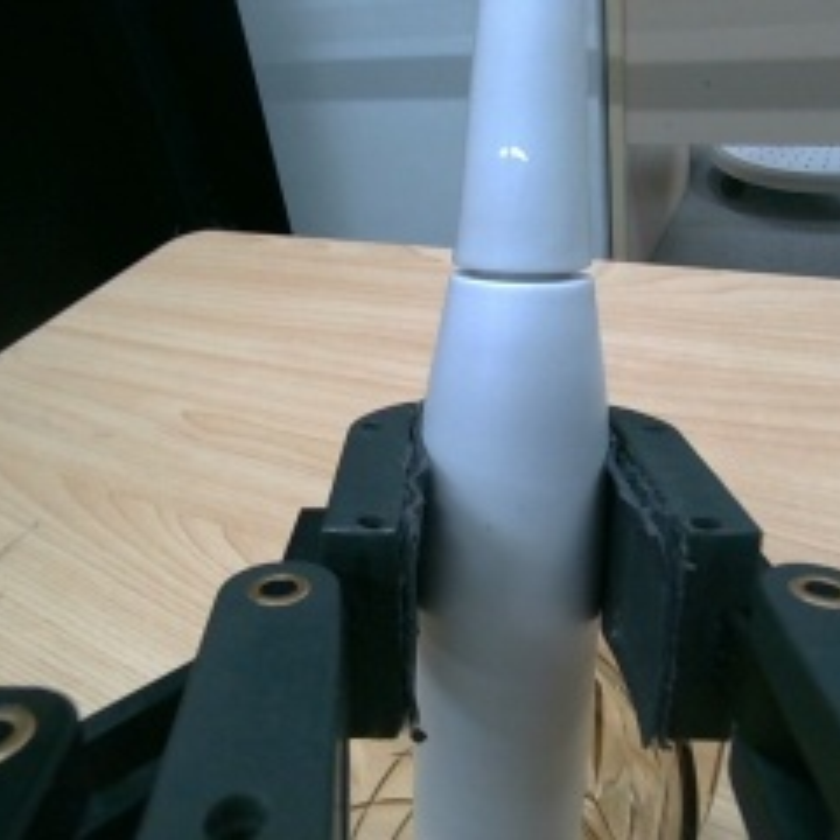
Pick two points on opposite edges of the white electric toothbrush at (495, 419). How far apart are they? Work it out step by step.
Physical size ≈ 2.2 cm
Opposite edges: (425, 417), (607, 423)
Size in pixels = √((607 − 425)² + (423 − 417)²) = 182 px
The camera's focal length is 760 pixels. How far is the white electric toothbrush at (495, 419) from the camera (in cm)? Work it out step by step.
Depth = focal length × physical size ÷ size in pixels = 760 × 2.2 ÷ 182 = 9.2 cm
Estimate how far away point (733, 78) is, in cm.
114.4
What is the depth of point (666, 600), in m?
0.074
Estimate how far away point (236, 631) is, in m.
0.064
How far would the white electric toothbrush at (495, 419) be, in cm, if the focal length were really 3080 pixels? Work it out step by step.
Depth = focal length × physical size ÷ size in pixels = 3080 × 2.2 ÷ 182 = 37.2 cm
